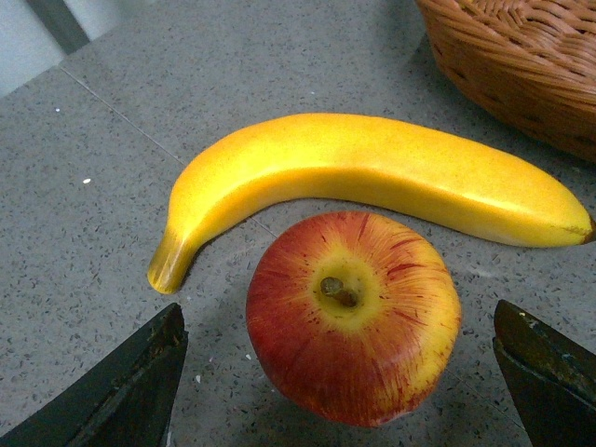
range to the banana located at <372, 172> (meters):
0.165
the red apple located at <355, 313> lateral displacement from the fingertips (meters; positive means left):
-0.007
the banana located at <372, 172> L-R distance from jaws (meters; use signs: + is left):
-0.024
the red apple located at <355, 313> vertical offset from gripper line, tool frame (meters; positive means up):
-0.004
